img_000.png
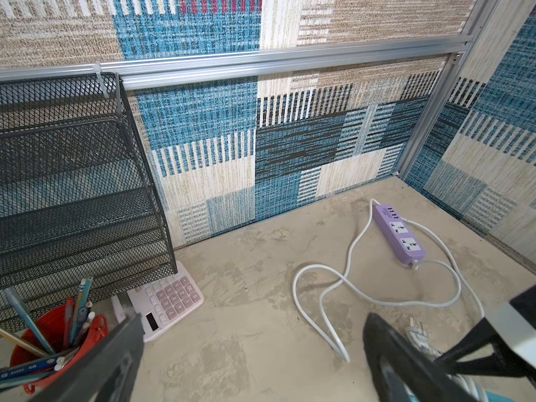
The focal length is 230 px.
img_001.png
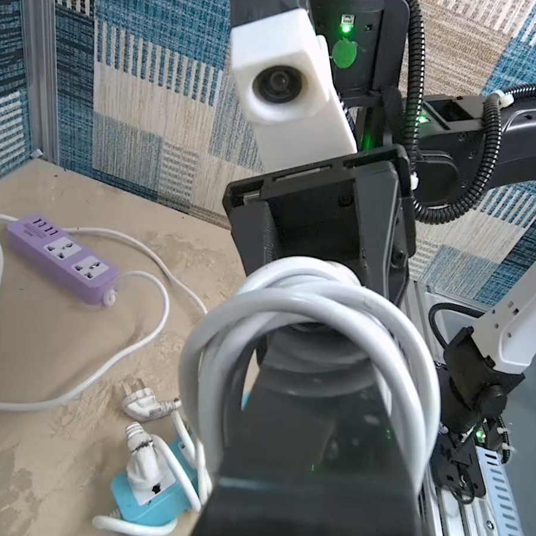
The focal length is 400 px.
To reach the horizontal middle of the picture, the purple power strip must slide right.
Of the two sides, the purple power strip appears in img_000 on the right.
